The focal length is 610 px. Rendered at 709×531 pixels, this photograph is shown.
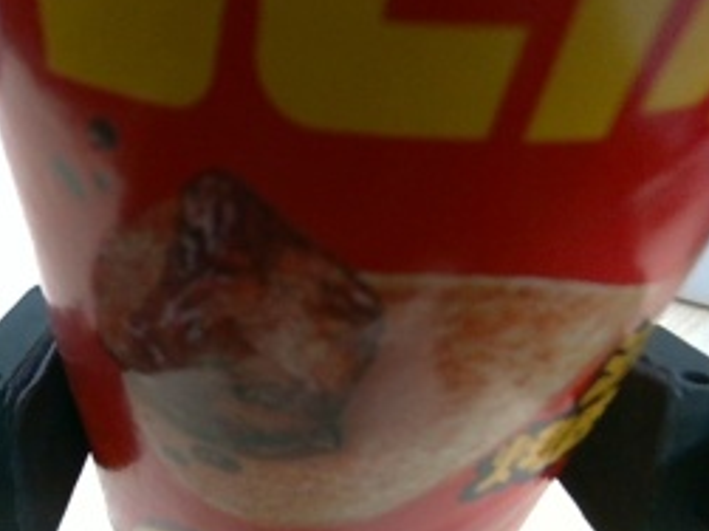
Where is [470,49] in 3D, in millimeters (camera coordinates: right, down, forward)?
(6, -12, 35)

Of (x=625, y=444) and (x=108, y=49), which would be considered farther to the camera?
(x=625, y=444)

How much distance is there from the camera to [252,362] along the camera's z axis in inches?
1.96

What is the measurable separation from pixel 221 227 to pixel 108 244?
0.010 m

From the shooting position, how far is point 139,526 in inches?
2.86

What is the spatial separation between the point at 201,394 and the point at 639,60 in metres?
0.041

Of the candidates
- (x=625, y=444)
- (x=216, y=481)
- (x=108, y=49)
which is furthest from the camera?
(x=625, y=444)

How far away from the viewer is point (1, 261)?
25.0cm

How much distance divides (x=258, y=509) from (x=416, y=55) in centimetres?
4.8

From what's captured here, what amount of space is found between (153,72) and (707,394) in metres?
0.068

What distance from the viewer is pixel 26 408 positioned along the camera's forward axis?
6.4cm

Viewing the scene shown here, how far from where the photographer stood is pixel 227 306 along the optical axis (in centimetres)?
4.7

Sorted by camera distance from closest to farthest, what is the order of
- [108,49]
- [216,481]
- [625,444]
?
1. [108,49]
2. [216,481]
3. [625,444]

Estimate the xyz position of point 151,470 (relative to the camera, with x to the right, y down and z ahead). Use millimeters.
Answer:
(-22, 22, 63)

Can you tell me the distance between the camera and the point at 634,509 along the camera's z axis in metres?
0.079

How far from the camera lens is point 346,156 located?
0.039m

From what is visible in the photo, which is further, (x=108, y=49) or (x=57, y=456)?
(x=57, y=456)

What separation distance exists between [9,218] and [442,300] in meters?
0.284

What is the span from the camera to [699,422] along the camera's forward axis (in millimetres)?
75

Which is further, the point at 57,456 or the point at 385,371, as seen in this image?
the point at 57,456

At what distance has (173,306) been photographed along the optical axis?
0.048m

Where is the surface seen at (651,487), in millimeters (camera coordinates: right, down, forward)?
(34, 26, 77)
